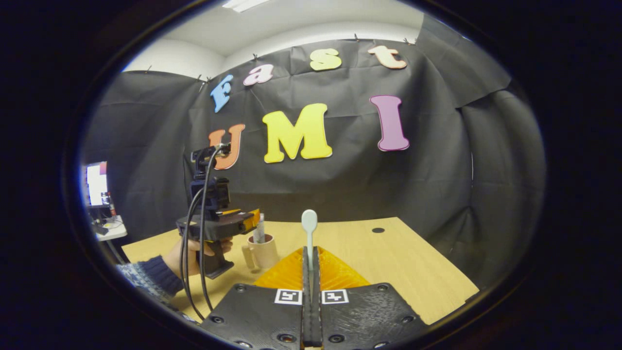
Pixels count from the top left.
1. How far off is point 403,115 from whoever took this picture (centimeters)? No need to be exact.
60 centimeters
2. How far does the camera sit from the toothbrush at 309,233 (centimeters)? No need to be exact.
14 centimeters
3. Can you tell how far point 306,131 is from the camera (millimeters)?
746 millimeters
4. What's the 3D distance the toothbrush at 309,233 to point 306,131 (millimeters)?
690 millimeters
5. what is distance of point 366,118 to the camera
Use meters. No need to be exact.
0.66 meters
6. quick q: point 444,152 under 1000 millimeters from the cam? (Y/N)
Y
